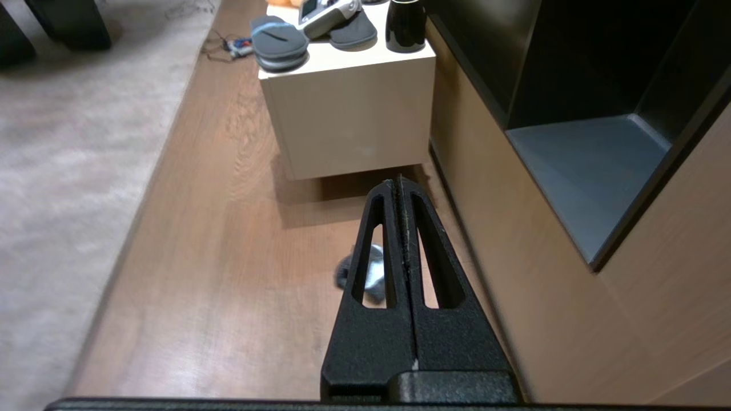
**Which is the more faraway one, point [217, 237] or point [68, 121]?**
point [68, 121]

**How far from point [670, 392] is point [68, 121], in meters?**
1.85

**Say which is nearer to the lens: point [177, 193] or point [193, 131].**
point [177, 193]

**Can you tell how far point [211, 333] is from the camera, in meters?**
0.79

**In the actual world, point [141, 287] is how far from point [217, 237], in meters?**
0.21

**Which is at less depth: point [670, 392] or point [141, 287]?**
point [670, 392]

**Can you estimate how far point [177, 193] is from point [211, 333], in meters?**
0.49

